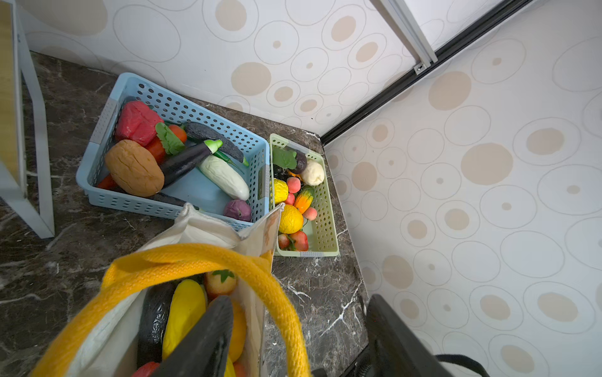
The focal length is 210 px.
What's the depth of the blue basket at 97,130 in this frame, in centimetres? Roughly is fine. 30 cm.
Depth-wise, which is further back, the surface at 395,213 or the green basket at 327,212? The surface at 395,213.
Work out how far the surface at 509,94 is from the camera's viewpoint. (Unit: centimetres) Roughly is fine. 54 cm.
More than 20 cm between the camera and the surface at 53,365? No.
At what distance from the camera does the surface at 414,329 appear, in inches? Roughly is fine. 27 in.
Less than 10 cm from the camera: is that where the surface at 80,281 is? No.
